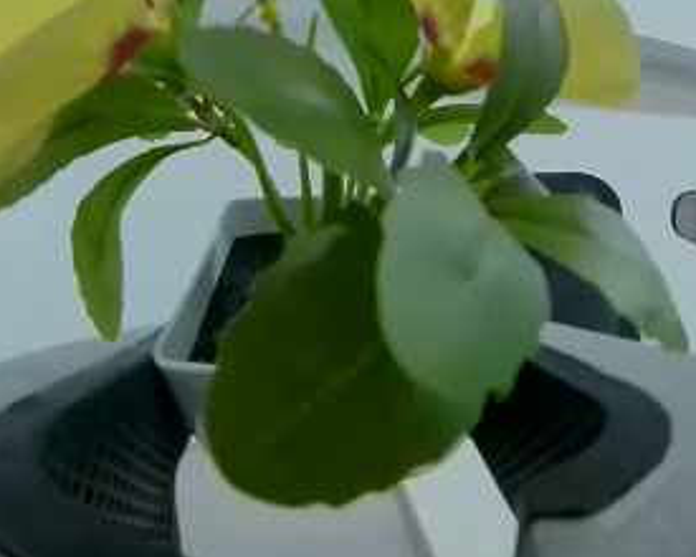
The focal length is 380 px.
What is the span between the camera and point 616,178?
925mm

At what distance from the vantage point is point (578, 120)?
0.867 m

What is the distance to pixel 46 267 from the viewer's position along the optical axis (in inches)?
27.91

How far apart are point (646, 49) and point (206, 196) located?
3.904ft

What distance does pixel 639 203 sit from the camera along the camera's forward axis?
95.9cm

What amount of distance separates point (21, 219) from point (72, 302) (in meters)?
0.207

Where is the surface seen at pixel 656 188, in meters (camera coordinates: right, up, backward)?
(0.920, 0.195, -0.967)

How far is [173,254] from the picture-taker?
2.477 feet

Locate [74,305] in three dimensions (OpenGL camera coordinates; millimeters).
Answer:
(-576, -94, -738)

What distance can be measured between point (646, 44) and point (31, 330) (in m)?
1.636

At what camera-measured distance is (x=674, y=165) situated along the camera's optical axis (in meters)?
0.971

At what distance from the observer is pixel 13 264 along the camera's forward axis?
0.639 metres

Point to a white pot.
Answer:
[186, 337]

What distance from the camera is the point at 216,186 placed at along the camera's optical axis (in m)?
0.740
